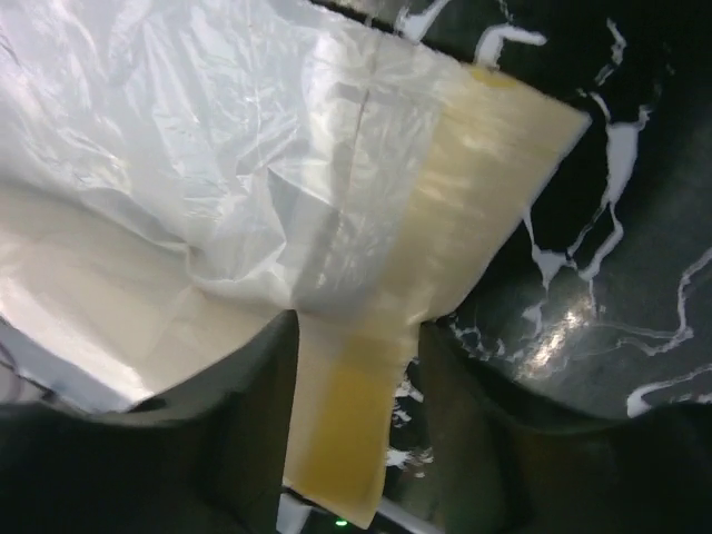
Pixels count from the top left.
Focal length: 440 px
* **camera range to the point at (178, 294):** 0.174 m
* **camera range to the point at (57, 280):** 0.177 m
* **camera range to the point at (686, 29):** 0.066 m
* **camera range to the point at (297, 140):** 0.112 m
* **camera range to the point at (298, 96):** 0.104 m
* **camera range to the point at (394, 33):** 0.086 m
